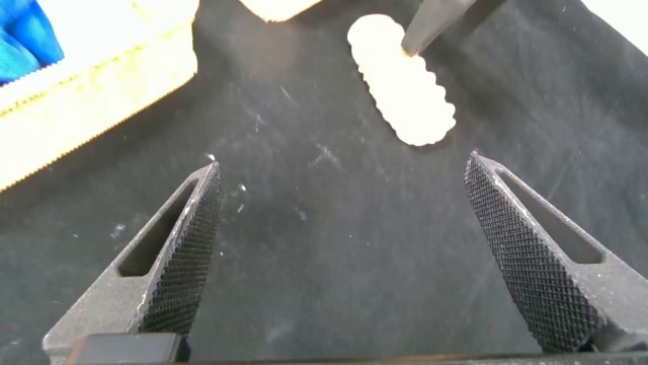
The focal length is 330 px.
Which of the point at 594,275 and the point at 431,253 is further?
the point at 431,253

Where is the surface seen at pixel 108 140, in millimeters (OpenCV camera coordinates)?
(-153, -30, 238)

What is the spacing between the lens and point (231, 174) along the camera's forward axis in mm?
253

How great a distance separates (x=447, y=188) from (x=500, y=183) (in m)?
0.221

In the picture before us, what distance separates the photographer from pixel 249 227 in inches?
9.40

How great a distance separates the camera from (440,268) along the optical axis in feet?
0.887

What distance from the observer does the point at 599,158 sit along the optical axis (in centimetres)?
39.9

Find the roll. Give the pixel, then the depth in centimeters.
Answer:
(402,82), 31.2 centimeters

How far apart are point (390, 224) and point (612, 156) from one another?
1.126ft

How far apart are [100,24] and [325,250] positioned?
0.264 m

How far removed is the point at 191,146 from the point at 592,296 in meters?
0.248

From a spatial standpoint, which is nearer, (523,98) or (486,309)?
(486,309)

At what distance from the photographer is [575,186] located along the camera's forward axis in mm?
366

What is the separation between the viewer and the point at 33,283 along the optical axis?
0.190 meters

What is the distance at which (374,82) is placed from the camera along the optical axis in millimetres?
325

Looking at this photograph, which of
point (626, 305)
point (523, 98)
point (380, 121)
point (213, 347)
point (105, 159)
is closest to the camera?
point (626, 305)

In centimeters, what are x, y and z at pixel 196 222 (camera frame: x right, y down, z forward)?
(-3.6, 1.2, 9.7)

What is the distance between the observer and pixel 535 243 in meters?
0.082
